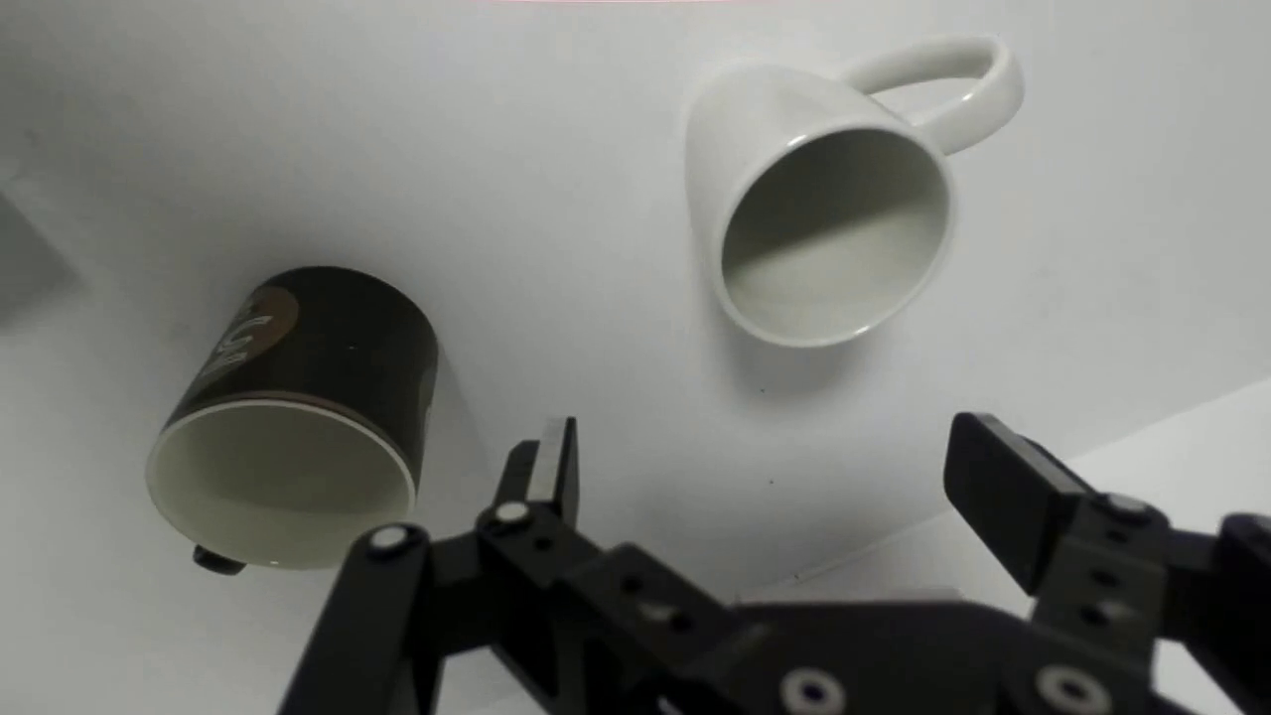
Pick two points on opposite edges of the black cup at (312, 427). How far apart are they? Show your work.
Actual span ~ 13.7 cm
Edges: (218, 571), (401, 293)
Span in pixels = sqrt((401 - 218)**2 + (571 - 293)**2) = 333 px
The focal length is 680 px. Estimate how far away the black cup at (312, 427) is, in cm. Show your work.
Distance from the camera = focal length * actual span / span in pixels = 680 * 13.7 / 333 = 28.0 cm
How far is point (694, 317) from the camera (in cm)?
32.6
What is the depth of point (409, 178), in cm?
27.1
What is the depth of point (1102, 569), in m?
0.093
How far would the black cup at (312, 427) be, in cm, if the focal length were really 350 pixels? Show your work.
Distance from the camera = focal length * actual span / span in pixels = 350 * 13.7 / 333 = 14.4 cm
